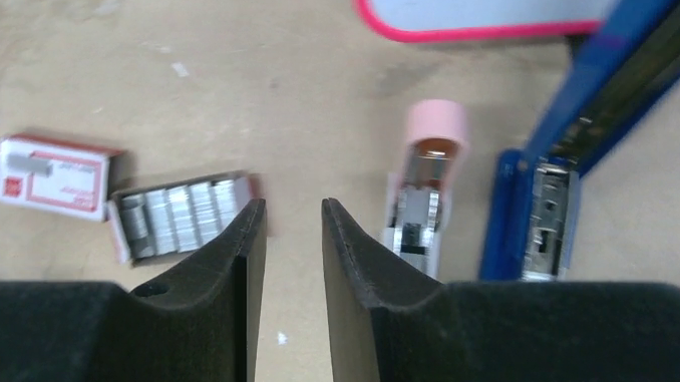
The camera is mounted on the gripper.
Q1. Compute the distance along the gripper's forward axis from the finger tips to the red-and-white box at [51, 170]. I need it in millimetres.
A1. 62 millimetres

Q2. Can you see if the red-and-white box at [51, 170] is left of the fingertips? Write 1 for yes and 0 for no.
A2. 1

